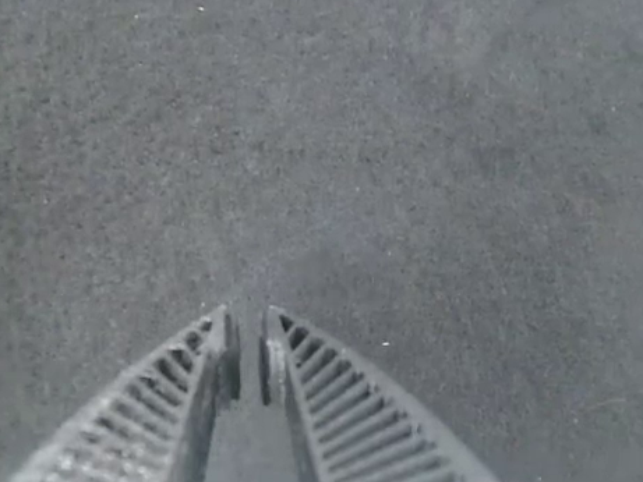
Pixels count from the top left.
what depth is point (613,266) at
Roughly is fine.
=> It's 18 cm away.
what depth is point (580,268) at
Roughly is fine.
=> It's 18 cm away.
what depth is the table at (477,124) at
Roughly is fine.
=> It's 19 cm away.
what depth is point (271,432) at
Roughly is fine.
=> It's 16 cm away.
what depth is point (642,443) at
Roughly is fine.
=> It's 17 cm away.
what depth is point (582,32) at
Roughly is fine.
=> It's 21 cm away.
